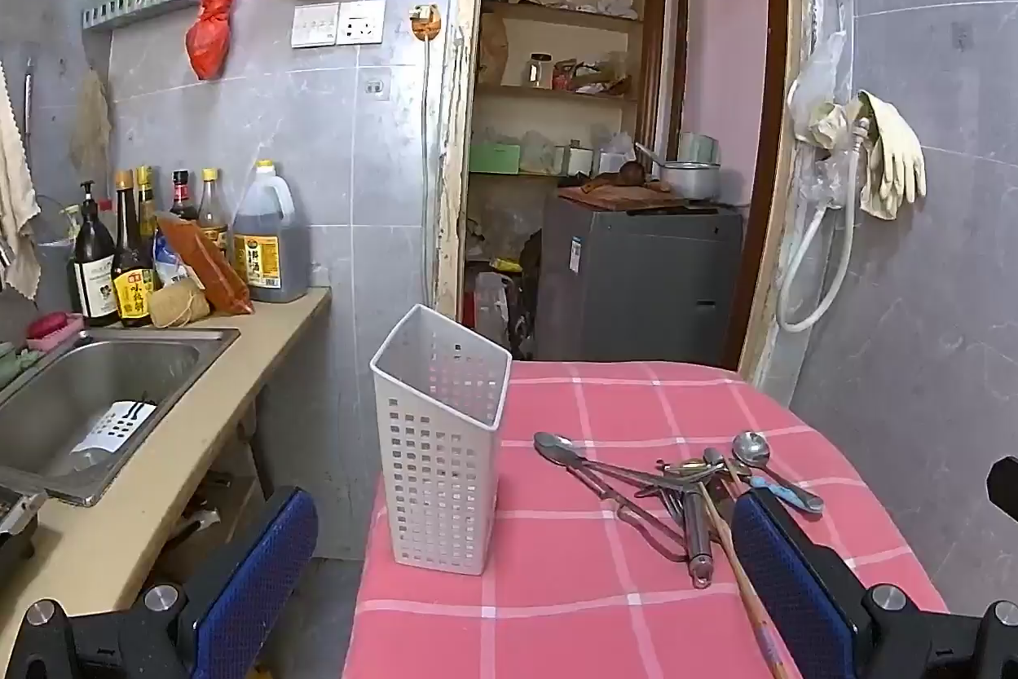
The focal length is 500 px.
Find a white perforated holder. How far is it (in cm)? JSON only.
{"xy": [445, 447], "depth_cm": 30.1}
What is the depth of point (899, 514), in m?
0.727
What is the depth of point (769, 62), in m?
0.930
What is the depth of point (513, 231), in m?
2.172
